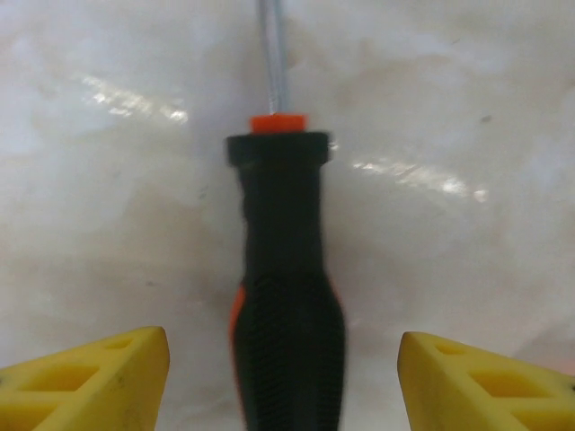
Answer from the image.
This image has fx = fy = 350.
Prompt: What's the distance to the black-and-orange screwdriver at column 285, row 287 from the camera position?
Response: 0.081 m

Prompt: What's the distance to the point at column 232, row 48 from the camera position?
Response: 0.088 m

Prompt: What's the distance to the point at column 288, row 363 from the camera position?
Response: 0.082 m

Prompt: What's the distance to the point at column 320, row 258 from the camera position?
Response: 0.085 m

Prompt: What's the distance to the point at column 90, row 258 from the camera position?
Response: 0.098 m

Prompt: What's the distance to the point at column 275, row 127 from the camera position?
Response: 0.079 m

